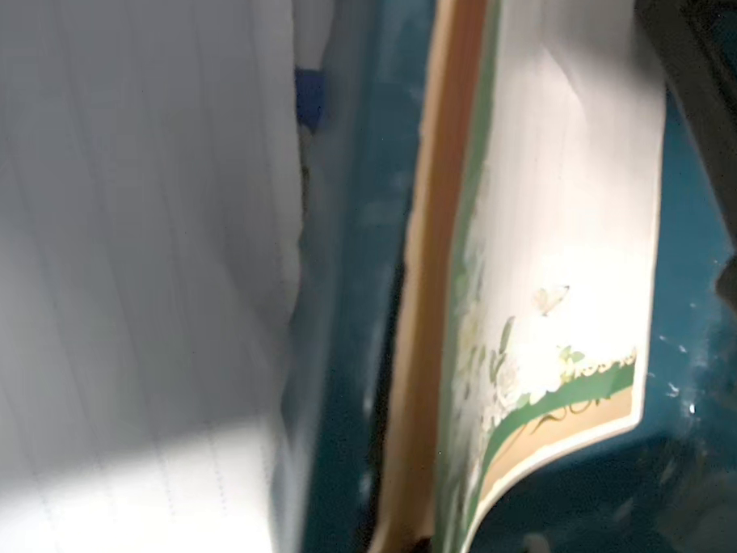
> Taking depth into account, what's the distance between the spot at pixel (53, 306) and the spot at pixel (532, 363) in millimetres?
106
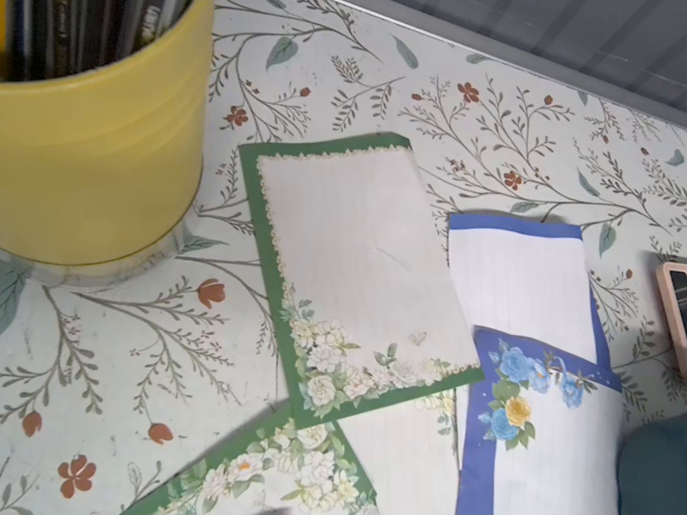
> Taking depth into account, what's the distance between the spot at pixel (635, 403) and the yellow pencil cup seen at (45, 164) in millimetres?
371
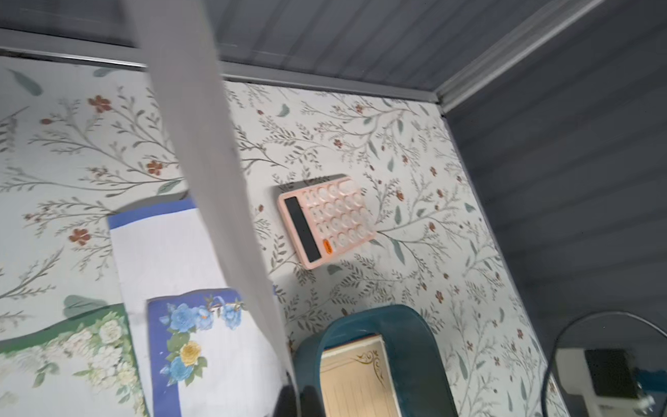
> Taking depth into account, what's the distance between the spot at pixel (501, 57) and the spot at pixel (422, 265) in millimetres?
434
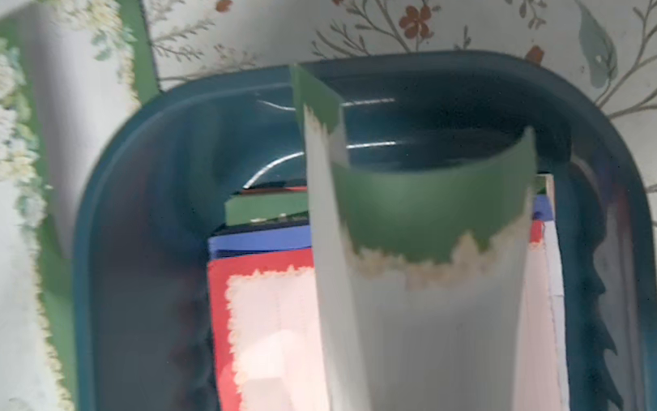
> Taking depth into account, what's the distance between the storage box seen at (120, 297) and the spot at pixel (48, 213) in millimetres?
92
